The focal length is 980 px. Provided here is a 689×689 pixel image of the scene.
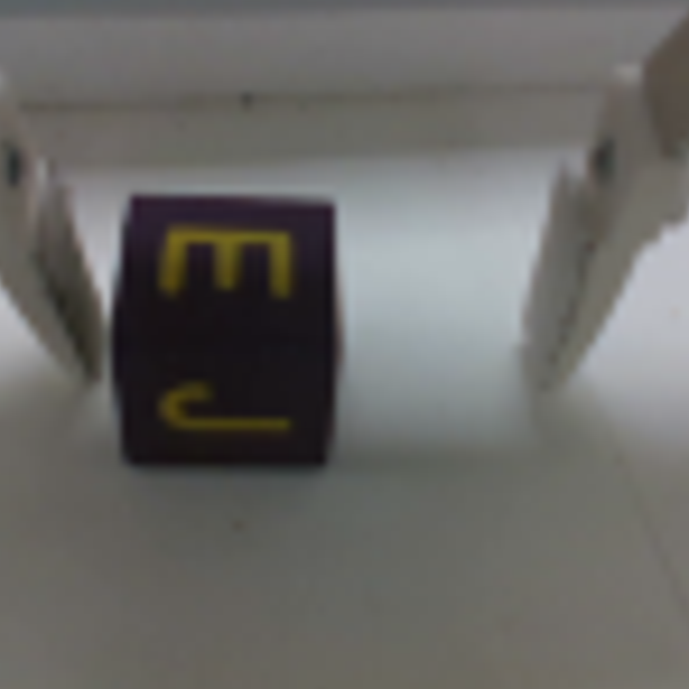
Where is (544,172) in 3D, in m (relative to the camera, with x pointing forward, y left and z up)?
(0.228, -0.047, 0.040)

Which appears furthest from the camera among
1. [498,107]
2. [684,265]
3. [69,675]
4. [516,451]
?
[498,107]

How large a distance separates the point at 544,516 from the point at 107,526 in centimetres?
7.4

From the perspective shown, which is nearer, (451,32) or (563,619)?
(563,619)

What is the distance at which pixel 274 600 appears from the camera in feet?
0.517

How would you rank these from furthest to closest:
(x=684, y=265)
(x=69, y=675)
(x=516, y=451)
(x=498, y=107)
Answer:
(x=498, y=107), (x=684, y=265), (x=516, y=451), (x=69, y=675)

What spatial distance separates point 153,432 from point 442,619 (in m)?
0.056

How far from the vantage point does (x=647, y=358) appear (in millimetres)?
195

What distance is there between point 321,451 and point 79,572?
44 millimetres

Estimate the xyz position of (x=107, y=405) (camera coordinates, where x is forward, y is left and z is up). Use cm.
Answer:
(17.9, 4.3, -1.1)

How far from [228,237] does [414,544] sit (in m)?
0.060

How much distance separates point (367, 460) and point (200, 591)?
37mm

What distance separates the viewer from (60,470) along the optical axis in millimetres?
170

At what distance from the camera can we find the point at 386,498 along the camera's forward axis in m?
0.171

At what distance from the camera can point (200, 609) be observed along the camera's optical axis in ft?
0.510

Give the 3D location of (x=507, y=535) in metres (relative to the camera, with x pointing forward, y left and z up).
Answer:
(0.168, -0.028, -0.033)

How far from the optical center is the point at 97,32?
0.217m

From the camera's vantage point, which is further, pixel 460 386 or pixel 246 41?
pixel 246 41

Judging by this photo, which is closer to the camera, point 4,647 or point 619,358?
point 4,647

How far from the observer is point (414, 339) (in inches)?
7.63

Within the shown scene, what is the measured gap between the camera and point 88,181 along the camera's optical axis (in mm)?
216

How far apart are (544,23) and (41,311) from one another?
0.458ft

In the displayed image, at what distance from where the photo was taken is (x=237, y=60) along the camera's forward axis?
22.8 centimetres
